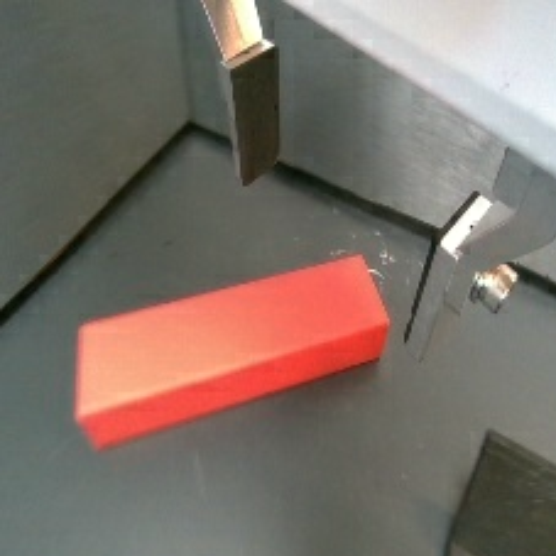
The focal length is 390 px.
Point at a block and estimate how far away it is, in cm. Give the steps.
Location: (162, 366)
Opposite edges: (78, 391), (379, 295)
Apparent size = √((379 − 78)² + (391 − 295)²) = 316 px
Real size ≈ 15.0 cm
Distance from the camera = focal length × real size ÷ apparent size = 390 × 15.0 ÷ 316 = 18.5 cm
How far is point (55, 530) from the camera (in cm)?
16.5
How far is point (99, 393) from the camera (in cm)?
17.0
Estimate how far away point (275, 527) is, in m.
0.172
